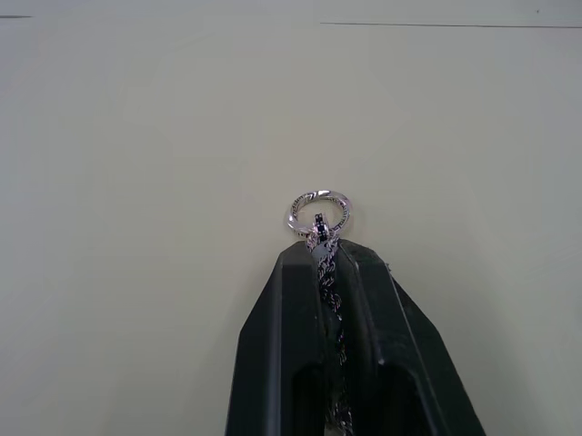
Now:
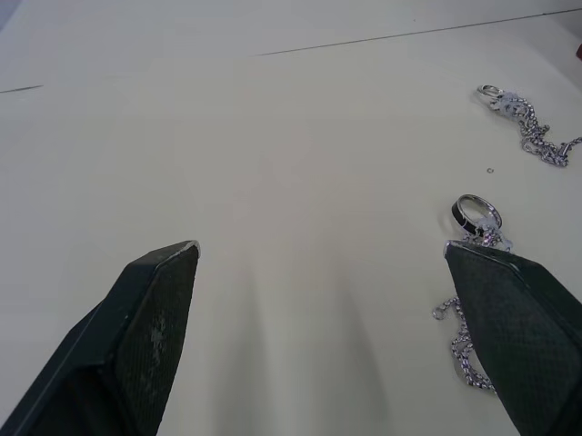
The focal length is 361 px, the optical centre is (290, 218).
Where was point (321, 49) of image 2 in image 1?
[408, 19]
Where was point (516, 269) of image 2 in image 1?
on the gripper
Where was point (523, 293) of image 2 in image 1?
on the gripper
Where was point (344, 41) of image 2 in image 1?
[441, 13]
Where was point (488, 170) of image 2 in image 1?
out of view
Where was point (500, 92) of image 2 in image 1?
out of view
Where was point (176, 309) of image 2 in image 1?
on the gripper
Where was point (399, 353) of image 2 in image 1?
out of view
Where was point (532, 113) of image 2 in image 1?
out of view
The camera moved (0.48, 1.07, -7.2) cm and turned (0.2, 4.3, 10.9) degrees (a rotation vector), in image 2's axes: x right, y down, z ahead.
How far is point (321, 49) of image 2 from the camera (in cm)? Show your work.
In image 1: (408, 19)
Lens distortion: small
Without the rotation = (408, 19) rotated by (-0.2, -4.3, -10.9) degrees = (340, 8)
Shift in y = 8 - 49 = -41 px
Pixels from centre = 8 - 218 = -210 px
Depth = (focal length * move down - pixels from centre * move ahead) / shift = (361 * 1.07 - (-210) * (-7.2)) / (-41) = (386.27 - 1512) / (-41) = -1125.73 / (-41) = 27.5 cm
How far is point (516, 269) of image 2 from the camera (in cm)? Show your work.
In image 1: it moves with the camera, so can't triangulate
Depth by eye ~ 7.2 cm
